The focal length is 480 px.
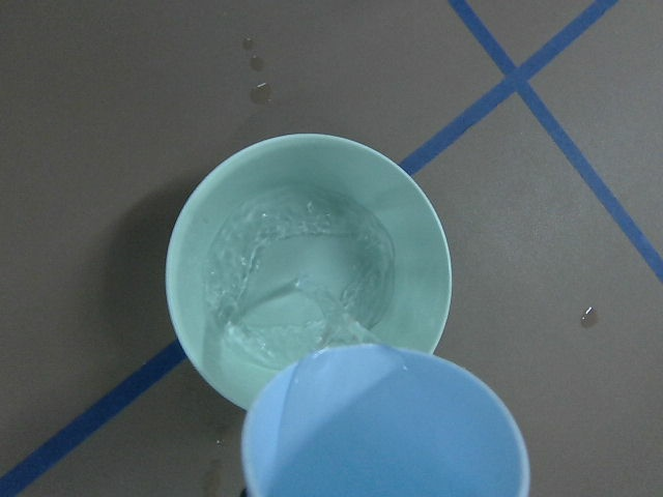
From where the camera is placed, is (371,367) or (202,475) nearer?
(371,367)

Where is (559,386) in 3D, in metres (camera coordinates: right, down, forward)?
(0.128, 0.078, 0.267)

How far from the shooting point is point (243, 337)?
0.744 ft

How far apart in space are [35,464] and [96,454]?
0.082 ft

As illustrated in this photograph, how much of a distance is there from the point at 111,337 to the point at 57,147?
0.092 meters

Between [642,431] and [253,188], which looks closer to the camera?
[253,188]

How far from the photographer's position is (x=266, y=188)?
0.738 ft

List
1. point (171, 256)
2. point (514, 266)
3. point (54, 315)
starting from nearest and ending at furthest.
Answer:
point (171, 256) < point (54, 315) < point (514, 266)

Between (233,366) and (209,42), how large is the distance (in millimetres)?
161

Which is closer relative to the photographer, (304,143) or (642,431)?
(304,143)

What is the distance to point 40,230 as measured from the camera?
0.714 ft

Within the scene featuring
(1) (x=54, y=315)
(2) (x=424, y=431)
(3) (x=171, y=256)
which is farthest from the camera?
(1) (x=54, y=315)

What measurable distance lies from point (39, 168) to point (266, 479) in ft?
0.576

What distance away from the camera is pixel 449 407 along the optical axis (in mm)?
150

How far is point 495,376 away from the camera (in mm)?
259

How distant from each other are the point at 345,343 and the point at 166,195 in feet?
0.372

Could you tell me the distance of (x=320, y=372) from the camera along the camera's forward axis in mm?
151

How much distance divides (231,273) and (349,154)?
8.0 cm

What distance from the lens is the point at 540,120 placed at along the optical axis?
281 millimetres

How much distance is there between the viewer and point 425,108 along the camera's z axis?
0.872ft

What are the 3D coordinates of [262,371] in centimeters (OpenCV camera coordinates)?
(-3.2, 5.8, 22.2)

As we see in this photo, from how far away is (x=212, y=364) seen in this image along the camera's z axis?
198 mm

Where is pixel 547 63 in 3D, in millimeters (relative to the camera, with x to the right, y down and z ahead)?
(129, -110, 286)
